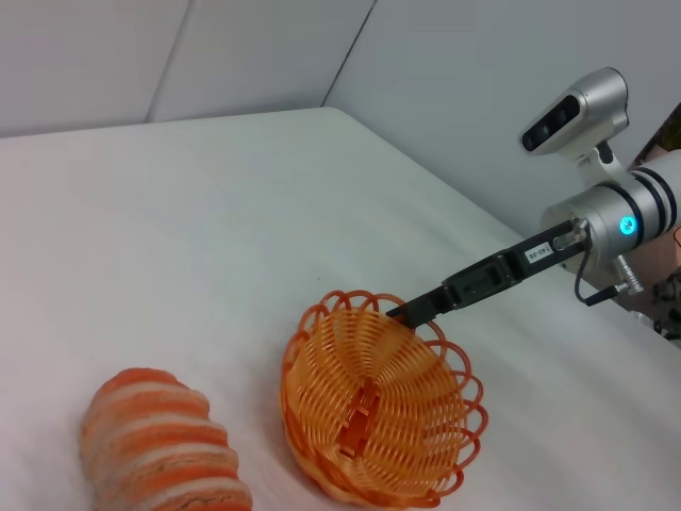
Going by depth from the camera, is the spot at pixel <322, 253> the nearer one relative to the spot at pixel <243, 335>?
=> no
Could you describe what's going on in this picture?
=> A robot arm with a dark gripper reaches in from the right to the rim of an orange woven basket on a white surface. A ridged, orange-and-white striped object sits at the lower left. Pale, plain walls or panels stand behind them.
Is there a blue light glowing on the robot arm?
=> Yes, a small blue light is glowing on the arm.
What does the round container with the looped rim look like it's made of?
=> Woven plastic, by the look of it.
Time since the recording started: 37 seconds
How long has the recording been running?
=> It has been running for 37 seconds.
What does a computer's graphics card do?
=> It produces the images that are shown on the screen.
